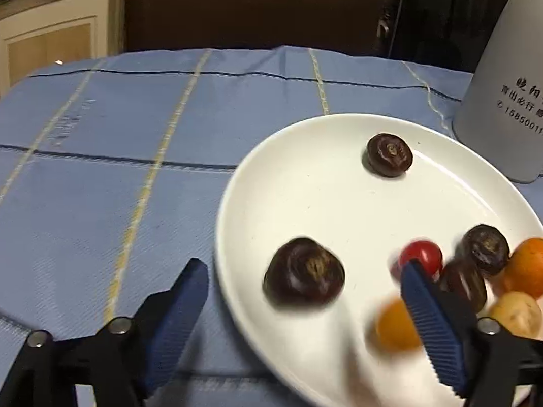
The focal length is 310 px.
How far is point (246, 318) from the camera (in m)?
0.134
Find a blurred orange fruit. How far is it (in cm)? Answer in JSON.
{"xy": [394, 325], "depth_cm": 14.0}
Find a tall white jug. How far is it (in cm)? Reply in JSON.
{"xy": [542, 62], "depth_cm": 22.6}
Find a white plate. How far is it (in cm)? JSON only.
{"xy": [237, 198], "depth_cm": 19.1}
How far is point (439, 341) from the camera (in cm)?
7.8
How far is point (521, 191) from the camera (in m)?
0.301
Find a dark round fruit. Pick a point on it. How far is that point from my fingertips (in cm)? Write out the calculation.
Where the fingertips would meet: pixel (303, 265), depth ≈ 13.1 cm
Dark round fruit: pixel (302, 282), depth ≈ 16.1 cm
Forward = object depth - fingertip depth = 16.1 - 13.1 = 3.0 cm
Right of the fingertips ≈ 0.0 cm
Down from the fingertips ≈ 1.8 cm
Straight-line distance = sqrt(forward^2 + right^2 + down^2) = sqrt(3.0^2 + 0.0^2 + 1.8^2) = 3.5 cm
